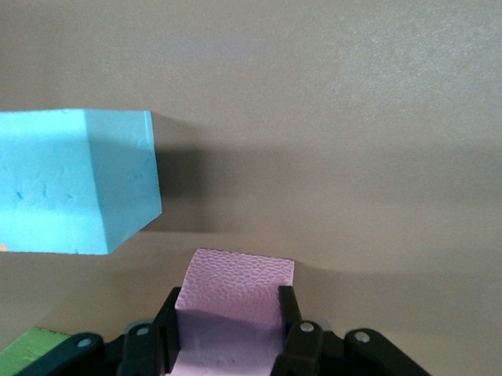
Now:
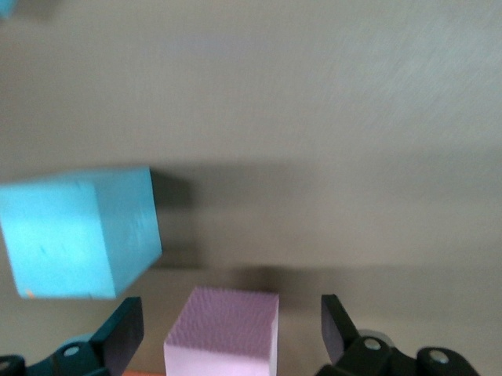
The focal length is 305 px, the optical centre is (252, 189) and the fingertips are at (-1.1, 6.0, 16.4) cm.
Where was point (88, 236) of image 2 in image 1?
[75, 176]
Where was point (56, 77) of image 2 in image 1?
out of view
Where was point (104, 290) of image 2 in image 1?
[94, 246]
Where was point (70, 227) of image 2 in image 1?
[54, 164]
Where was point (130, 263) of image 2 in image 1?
[126, 218]
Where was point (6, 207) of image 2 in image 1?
out of view
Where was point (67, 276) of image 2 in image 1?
[48, 228]
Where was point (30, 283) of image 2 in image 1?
[4, 236]
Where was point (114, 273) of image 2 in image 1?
[106, 227]
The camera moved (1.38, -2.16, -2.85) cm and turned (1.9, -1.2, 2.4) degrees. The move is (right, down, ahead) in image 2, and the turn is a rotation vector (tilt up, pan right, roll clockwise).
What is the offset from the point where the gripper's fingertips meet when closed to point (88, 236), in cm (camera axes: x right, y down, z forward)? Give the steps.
In image 1: (75, 176)
Lens distortion: small
Corrected for the turn = (75, 176) rotated by (-1.9, 1.2, -2.4) degrees = (83, 193)
Shift in y = 193 - 236 = -43 px
Pixels from centre = 193 - 189 = 4 px
Depth = (focal length · move down - pixels from centre · move ahead) / shift = (305 · (-2.16) - 4 · (-2.85)) / (-43) = (-658.8 - (-11.4)) / (-43) = -647.4 / (-43) = 15.1 cm
Right of the camera = (x - centre x) · depth / focal length = (88 - 252) · 15.1 / 305 = -8.1 cm
Down from the camera = (y - centre y) · depth / focal length = (236 - 189) · 15.1 / 305 = 2.3 cm
Offset = (right, down, depth) - fingertips = (-8.1, 2.3, 15.1) - (-1.1, 6.0, 16.4) = (-7.0, -3.7, -1.3) cm
Between the fingers? no
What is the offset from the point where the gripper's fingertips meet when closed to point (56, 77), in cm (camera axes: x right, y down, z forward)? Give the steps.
In image 1: out of view, so can't triangulate
Depth by eye ≈ 19.9 cm
Right of the camera ≈ -13.0 cm
Down from the camera ≈ -7.4 cm
Offset = (right, down, depth) - fingertips = (-13.0, -7.4, 19.9) - (-1.1, 6.0, 16.4) = (-11.9, -13.4, 3.5) cm
Between the fingers? no
